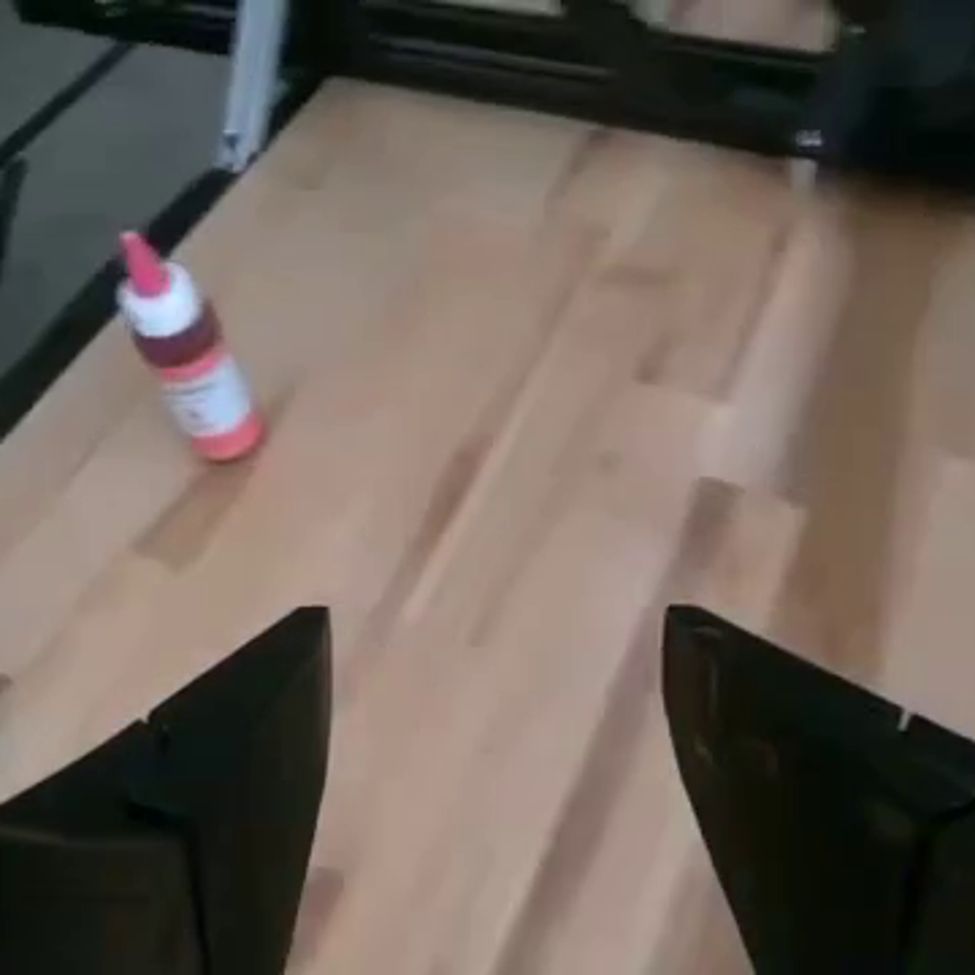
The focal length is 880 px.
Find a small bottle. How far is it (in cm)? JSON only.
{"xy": [171, 315], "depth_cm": 33.7}
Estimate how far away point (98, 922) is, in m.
0.047
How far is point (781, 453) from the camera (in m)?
0.374
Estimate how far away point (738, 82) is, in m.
0.489
